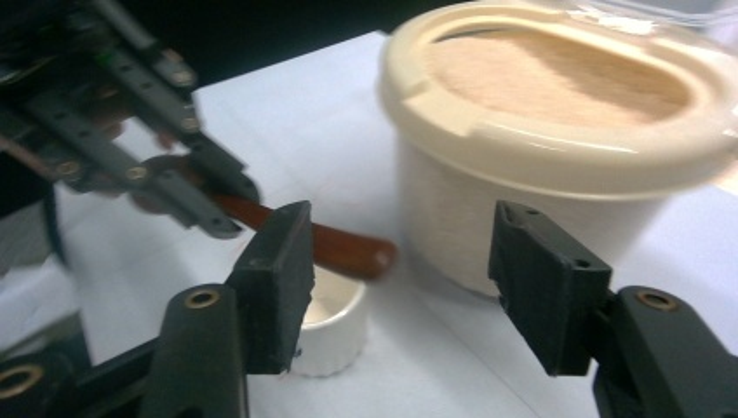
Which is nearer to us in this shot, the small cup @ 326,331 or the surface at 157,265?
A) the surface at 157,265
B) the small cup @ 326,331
B)

